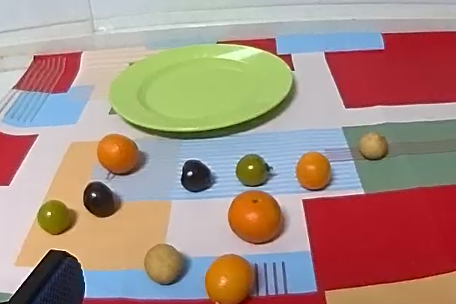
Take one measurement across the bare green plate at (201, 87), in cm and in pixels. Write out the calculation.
Real span ~ 22.0 cm
Edge pixels: (108, 95), (294, 85)
Span in the image = sqrt((294 - 108)**2 + (95 - 85)**2) = 186 px
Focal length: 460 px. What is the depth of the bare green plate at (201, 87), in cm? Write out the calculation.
Depth = focal length * real span / span in the image = 460 * 22.0 / 186 = 54.4 cm
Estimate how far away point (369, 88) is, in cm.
55.6
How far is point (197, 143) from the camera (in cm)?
46.5
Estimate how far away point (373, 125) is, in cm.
48.3
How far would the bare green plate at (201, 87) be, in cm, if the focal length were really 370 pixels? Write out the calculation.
Depth = focal length * real span / span in the image = 370 * 22.0 / 186 = 43.8 cm
